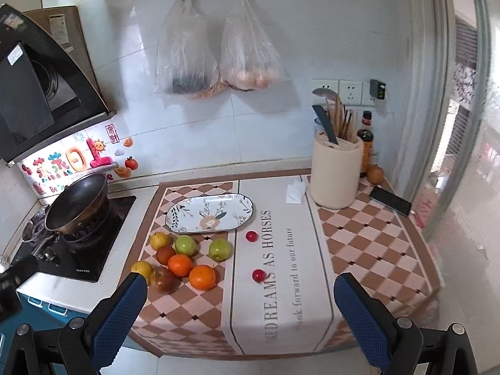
Work out which of the patterned oval plate at (222, 213) and the cream utensil holder at (335, 170) is closer to the camera.
Answer:
the cream utensil holder
longest dimension the patterned oval plate at (222, 213)
I need it in inches.
Answer:
about 11.0 inches
What's farther from the viewpoint: the dark red fruit at (259, 275) or the phone at (380, 194)?
Answer:
the phone
